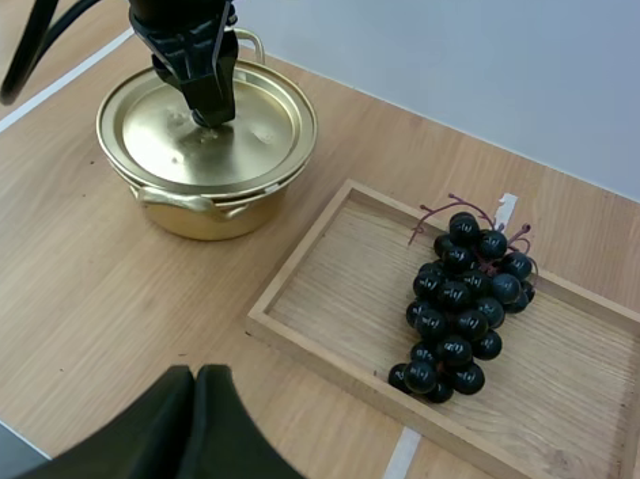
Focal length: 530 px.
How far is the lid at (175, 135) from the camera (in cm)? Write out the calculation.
Physical size ≈ 16.6 cm
Endpoints: (100, 143), (315, 121)
Size in pixels = √((315 - 100)² + (143 - 121)²) = 216 px
Distance from the camera = focal length · physical size / size in pixels = 530 · 16.6 / 216 = 40.7 cm
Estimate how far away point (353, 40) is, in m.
0.524
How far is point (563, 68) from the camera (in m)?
0.438
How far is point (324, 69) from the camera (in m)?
0.568
